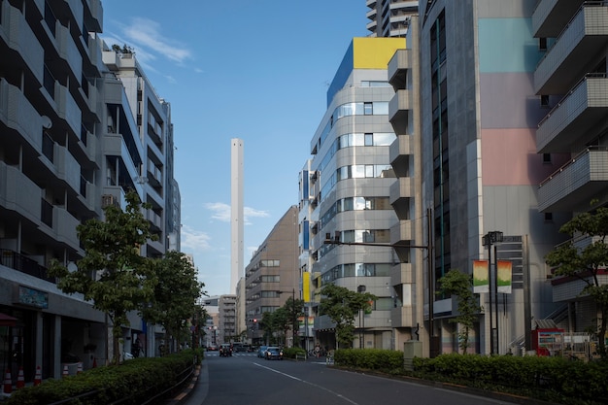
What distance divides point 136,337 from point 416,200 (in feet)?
109

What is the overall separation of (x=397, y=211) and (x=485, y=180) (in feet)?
66.2

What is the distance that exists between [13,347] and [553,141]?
1082 inches

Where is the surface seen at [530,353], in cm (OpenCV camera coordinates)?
(1006, 668, 3350)

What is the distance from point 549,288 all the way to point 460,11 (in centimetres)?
1864

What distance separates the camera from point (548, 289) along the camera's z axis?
141 ft

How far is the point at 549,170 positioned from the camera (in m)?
44.4

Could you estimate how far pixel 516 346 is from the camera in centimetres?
4197

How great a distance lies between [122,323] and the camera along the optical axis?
22875 mm

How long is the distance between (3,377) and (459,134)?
1204 inches

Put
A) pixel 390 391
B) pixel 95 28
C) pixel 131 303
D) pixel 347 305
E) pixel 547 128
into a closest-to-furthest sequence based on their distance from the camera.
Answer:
1. pixel 131 303
2. pixel 390 391
3. pixel 547 128
4. pixel 95 28
5. pixel 347 305

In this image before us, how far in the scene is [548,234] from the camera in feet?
144

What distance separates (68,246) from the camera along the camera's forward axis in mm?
39375

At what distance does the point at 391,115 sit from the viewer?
64.0 m

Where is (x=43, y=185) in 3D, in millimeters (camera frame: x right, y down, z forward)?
(-13219, -886, 38281)

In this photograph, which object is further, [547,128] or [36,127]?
[547,128]

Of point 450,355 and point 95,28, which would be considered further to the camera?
point 95,28

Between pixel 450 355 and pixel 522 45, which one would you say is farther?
pixel 522 45

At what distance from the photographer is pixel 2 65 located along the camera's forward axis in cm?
3000

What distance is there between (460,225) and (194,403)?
92.3 ft

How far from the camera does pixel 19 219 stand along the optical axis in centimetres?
3083

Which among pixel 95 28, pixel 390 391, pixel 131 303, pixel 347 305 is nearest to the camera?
pixel 131 303

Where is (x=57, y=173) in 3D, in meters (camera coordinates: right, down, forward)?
(-11.91, -1.41, 36.53)
